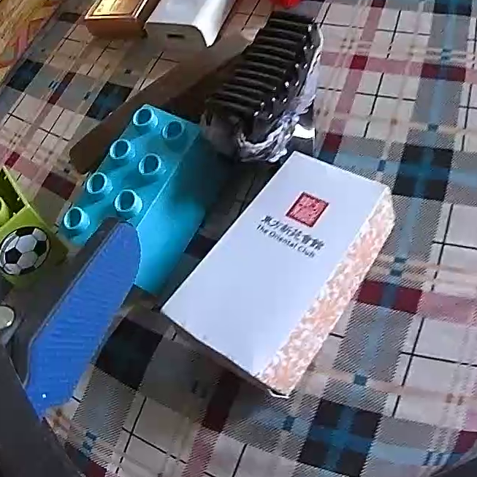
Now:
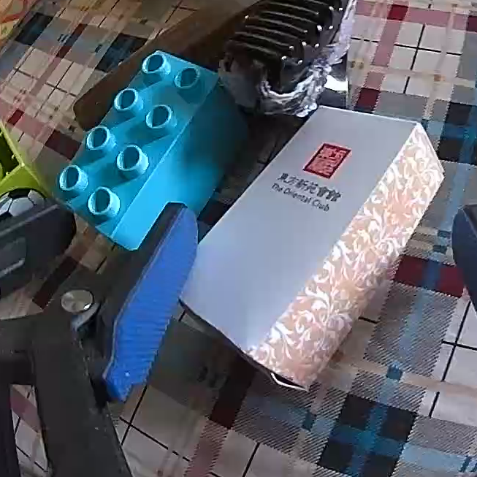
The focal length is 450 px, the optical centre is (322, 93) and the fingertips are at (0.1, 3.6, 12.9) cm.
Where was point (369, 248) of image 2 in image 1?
[343, 284]
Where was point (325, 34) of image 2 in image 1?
[292, 89]
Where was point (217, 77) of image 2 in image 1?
[199, 129]
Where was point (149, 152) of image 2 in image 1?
[142, 195]
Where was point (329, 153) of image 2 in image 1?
[308, 202]
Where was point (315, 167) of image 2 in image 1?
[296, 215]
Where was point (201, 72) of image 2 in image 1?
[185, 125]
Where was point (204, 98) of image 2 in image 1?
[188, 148]
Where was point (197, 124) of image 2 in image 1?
[183, 171]
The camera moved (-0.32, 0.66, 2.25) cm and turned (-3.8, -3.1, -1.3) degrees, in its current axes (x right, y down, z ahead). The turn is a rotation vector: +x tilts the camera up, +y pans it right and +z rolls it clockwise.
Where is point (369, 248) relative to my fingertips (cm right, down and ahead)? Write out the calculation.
Same point in image 1: (343, 284)
Lens distortion: too large to triangulate
Estimated depth ≈ 11.4 cm
Right of the camera ≈ 1.3 cm
Down from the camera ≈ 4.1 cm
Offset = (right, down, depth) - fingertips = (1.3, 4.1, 11.4) - (0.1, 3.6, 12.9) = (1.2, 0.5, -1.5) cm
Between the fingers? yes
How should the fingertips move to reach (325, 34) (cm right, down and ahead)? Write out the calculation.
Same point in image 1: (292, 89)
Lens distortion: small
Without the rotation = (292, 89) rotated by (3.8, 3.1, 1.3) degrees = (317, 59)
Shift in y = 59 - 34 = 25 px
Pixels from centre = 59 - 93 = -34 px
Depth = (focal length × move down - pixels from centre × move ahead) / shift = (450 × 0.66 - (-34) × 2.25) / 25 = (297 - (-76.5)) / 25 = 373.5 / 25 = 14.9 cm
Right of the camera = (x - centre x) × depth / focal length = (325 - 322) × 14.9 / 450 = 0.1 cm
Down from the camera = (y - centre y) × depth / focal length = (34 - 93) × 14.9 / 450 = -2.0 cm
Offset = (right, down, depth) - fingertips = (0.1, -2.0, 14.9) - (0.1, 3.6, 12.9) = (0.0, -5.6, 2.0) cm
Between the fingers? no
